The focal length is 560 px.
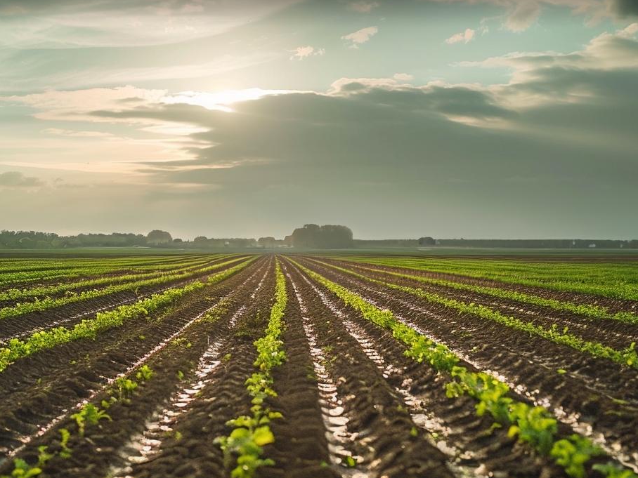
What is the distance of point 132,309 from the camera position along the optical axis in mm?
19093

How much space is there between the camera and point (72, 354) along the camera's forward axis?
13147mm

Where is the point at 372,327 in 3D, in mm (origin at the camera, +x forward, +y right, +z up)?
(17303, 1651, -2748)

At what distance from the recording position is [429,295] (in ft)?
83.4

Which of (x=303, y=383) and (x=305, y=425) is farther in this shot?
(x=303, y=383)

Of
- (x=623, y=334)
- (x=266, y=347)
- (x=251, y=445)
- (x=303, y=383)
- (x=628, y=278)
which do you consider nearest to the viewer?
(x=251, y=445)

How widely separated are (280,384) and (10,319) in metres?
11.6

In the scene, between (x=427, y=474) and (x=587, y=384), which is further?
(x=587, y=384)

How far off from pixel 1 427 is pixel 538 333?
41.1 ft

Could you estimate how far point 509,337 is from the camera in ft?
49.6

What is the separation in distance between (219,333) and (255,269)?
3640 centimetres

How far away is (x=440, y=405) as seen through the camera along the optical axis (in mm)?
9137

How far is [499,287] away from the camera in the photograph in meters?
30.8

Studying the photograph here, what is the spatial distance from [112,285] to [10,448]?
80.3ft

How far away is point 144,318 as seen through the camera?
19013 millimetres

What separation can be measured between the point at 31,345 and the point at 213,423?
6638mm

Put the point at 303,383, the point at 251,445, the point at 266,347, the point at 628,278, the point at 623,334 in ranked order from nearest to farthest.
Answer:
the point at 251,445 < the point at 303,383 < the point at 266,347 < the point at 623,334 < the point at 628,278

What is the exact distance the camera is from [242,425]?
286 inches

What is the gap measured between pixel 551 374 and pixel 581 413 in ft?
6.64

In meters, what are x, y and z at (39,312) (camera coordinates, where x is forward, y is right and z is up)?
(19.31, -9.76, -2.59)

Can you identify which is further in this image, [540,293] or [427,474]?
[540,293]

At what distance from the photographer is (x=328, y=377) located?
11.5m

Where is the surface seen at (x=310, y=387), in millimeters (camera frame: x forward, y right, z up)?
(10045, -161, -2684)
